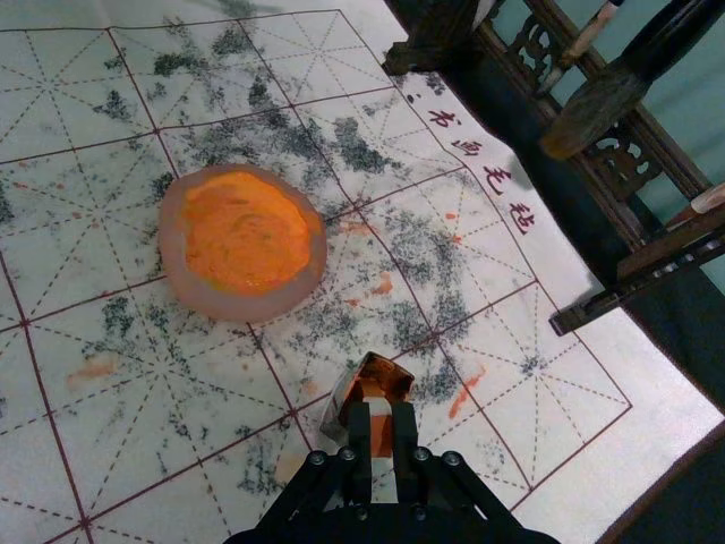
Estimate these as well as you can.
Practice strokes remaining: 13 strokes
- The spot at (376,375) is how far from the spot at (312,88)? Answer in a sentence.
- A string stretched from the spot at (312,88) to the spot at (376,375) would measure 0.244 m.
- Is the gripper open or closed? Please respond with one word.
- Closed
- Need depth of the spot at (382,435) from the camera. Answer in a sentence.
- The z-distance from the camera to the spot at (382,435) is 0.151 m.
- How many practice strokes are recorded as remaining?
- There are 13 practice strokes remaining.
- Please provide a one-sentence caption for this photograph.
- A robotic gripper holds a small object above an ink-stained calligraphy mat, near a dish of orange paint and hanging brushes.
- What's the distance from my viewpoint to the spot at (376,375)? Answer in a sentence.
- The estimated depth of the spot at (376,375) from the camera is 0.198 m.
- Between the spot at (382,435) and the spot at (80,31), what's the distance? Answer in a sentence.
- The distance of the spot at (382,435) from the spot at (80,31) is about 0.338 m.
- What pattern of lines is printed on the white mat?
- A red grid with dashed guide lines
